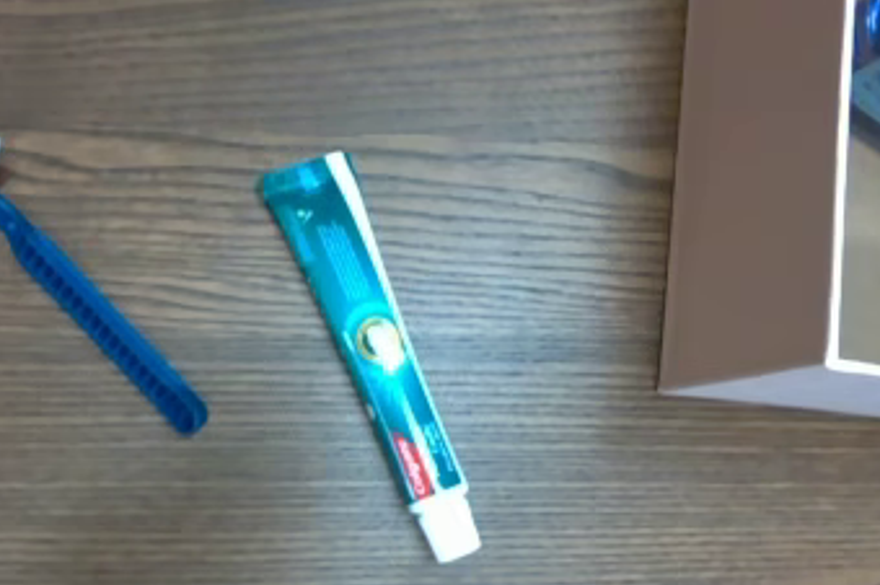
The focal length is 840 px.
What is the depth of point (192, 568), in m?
0.283
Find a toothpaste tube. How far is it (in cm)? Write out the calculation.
Location: (311, 192)
Opposite edges: (300, 165), (477, 545)
Size in the image = √((477 - 300)² + (545 - 165)²) = 419 px
Real size ≈ 14.3 cm
Distance = focal length × real size / size in the image = 840 × 14.3 / 419 = 28.7 cm
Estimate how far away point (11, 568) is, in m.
0.274
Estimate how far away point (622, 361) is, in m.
0.310
